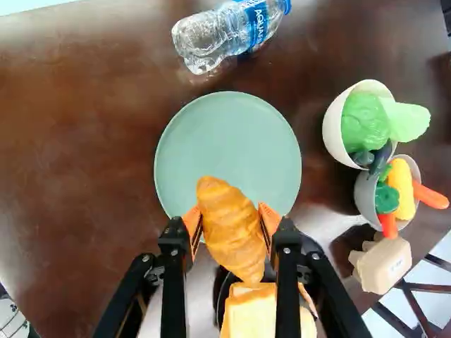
Width-wise, the green pepper comes in at 5cm.
Between the eggplant and the croissant, the one that comes first in depth is the croissant.
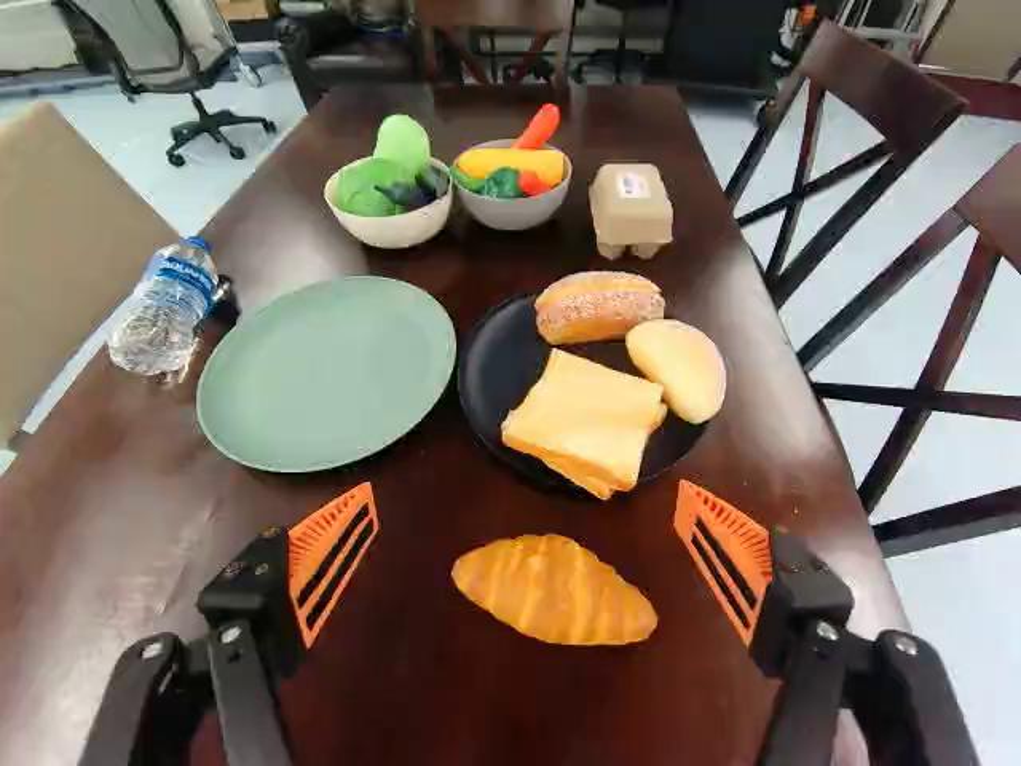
Width-wise, the croissant comes in at 7cm.
Between the croissant and the small carton, the one that comes first in depth is the croissant.
